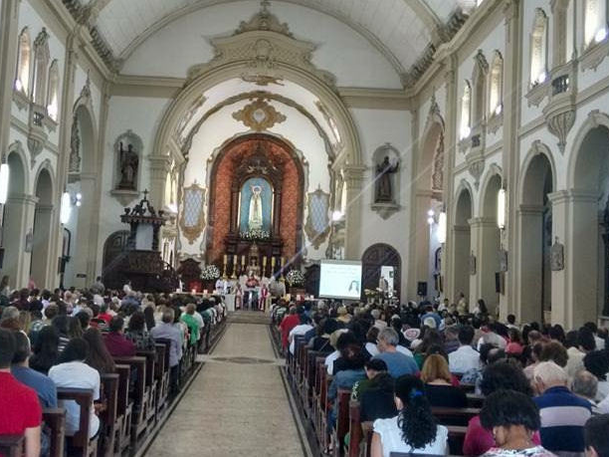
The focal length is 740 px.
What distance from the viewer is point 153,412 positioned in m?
8.17

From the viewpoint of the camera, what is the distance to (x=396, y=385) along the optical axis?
434 centimetres

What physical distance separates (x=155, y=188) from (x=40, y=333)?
19.6 meters

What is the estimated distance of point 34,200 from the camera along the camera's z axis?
57.3 feet

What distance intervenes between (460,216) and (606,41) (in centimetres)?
866

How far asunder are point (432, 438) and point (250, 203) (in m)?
32.0

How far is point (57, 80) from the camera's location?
756 inches

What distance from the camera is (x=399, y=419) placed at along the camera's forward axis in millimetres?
4093

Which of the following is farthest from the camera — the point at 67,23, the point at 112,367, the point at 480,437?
the point at 67,23

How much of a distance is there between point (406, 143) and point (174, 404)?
1823cm

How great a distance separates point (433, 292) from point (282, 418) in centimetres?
1676

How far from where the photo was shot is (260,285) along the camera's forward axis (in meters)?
28.7

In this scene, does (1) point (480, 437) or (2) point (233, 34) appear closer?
(1) point (480, 437)

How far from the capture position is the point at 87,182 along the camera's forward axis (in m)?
24.1

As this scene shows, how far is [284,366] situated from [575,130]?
21.7 ft

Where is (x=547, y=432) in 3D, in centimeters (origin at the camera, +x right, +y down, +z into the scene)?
(143, 120, 445)

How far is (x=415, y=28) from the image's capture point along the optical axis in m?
22.7

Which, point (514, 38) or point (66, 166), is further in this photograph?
point (66, 166)

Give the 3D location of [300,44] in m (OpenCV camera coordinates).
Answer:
(-0.16, -6.36, 25.64)

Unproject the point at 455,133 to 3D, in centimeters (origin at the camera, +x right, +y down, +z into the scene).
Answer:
(414, -261, 2072)

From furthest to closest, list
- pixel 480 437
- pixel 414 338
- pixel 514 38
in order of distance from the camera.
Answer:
pixel 514 38 → pixel 414 338 → pixel 480 437

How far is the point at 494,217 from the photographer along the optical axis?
17.8 m

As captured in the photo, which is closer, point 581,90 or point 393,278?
point 581,90
